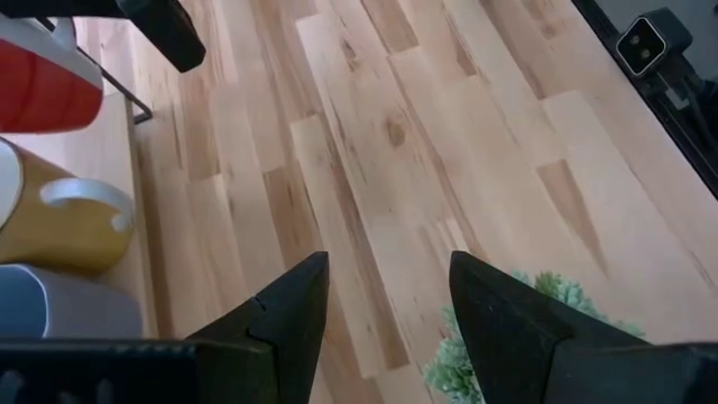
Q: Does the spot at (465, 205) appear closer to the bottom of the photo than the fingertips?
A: no
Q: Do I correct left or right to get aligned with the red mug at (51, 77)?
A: left
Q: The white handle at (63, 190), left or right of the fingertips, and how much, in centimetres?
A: left: 21.6 cm
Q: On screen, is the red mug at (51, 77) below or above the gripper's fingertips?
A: above
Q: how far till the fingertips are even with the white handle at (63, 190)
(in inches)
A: ~5.5 in
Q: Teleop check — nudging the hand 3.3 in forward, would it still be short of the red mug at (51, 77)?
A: yes
